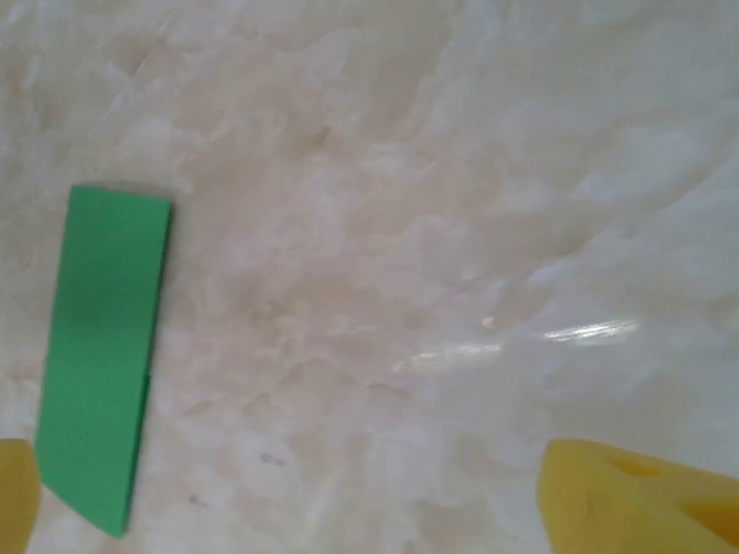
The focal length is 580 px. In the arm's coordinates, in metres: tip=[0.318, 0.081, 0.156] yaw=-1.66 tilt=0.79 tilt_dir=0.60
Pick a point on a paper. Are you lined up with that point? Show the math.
Paper: at (104, 350)
Going straight down, the gripper lands at: (497, 386)
Error right in the picture ≈ -0.218 m
Error up in the picture ≈ 0.009 m
Picture right, in the arm's axes = (cos(yaw), sin(yaw)) = (cos(-1.66), sin(-1.66)) = (-0.089, -0.996)
Picture up, in the arm's axes = (-sin(yaw), cos(yaw)) = (0.996, -0.089)
Move = error right × picture right + error up × picture up = -0.218 × (-0.089, -0.996) + 0.009 × (0.996, -0.089) = (0.028, 0.216) m
Target = tip + move = (0.318, 0.081) + (0.028, 0.216) = (0.346, 0.297) m
Length of the move = √(0.028² + 0.216²) = 0.218 m
Lined up (within 0.02 m)? 0.218 ≥ 0.02, so no
